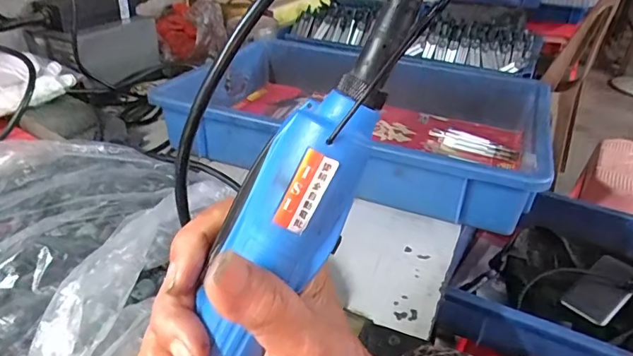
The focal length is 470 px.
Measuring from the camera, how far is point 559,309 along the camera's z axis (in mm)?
559

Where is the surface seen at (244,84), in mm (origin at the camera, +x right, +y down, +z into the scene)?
(-110, -144, 718)

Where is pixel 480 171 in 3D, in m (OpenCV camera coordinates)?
(0.146, -0.005, 0.417)

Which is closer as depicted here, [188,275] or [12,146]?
[188,275]

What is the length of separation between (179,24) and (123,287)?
0.656 metres

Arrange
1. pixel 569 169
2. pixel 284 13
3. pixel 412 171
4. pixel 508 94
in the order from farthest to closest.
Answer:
pixel 569 169, pixel 284 13, pixel 508 94, pixel 412 171

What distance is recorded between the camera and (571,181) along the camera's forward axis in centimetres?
210.9

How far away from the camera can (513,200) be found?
0.429 metres

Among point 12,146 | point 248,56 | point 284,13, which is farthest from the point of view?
point 284,13

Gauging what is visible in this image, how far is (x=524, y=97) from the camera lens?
641 mm

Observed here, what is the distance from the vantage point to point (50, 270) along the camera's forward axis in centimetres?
32.7

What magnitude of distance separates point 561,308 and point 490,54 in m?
0.398

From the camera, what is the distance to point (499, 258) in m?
0.623

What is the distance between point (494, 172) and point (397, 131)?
251mm

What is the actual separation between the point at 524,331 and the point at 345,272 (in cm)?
23.1

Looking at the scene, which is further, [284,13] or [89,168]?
[284,13]

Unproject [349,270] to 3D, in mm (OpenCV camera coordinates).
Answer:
(29, 82, 410)

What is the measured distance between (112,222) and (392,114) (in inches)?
18.63

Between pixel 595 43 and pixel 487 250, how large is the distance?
46.93 inches

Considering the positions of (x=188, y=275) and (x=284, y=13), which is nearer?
(x=188, y=275)

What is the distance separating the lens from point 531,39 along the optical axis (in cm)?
75.5

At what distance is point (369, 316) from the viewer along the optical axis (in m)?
0.368

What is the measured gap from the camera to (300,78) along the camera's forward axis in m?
0.769
